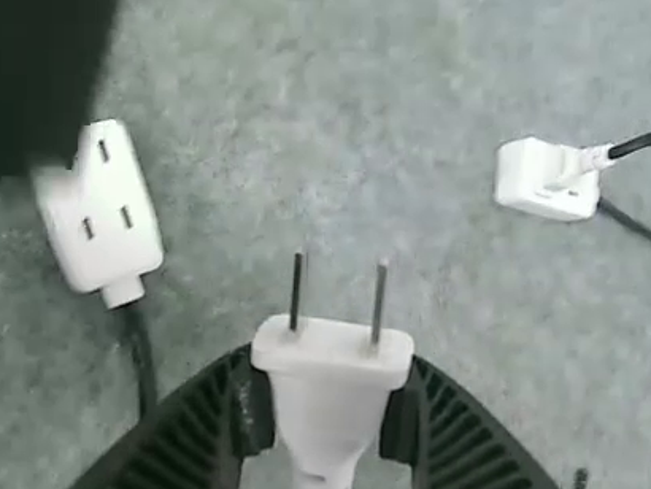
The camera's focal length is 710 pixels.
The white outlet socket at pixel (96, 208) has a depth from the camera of 23 cm.
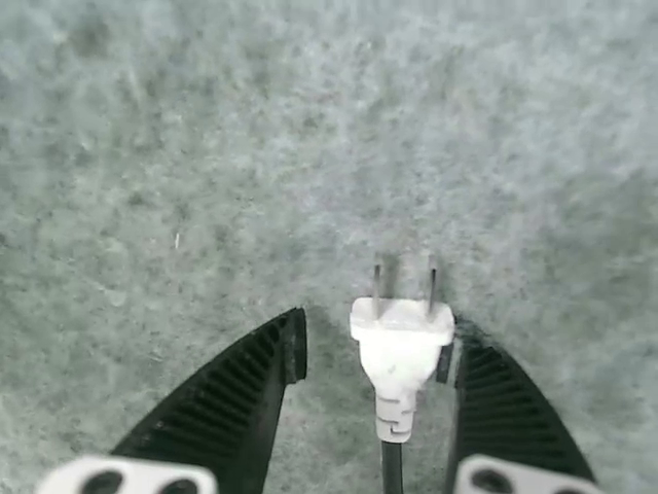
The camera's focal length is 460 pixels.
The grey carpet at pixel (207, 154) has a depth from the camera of 11 cm.
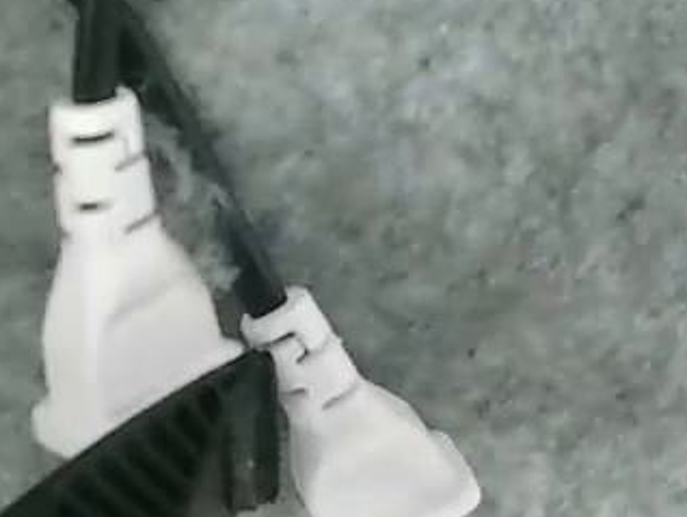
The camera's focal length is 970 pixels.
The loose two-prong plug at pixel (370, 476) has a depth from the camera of 14 cm.
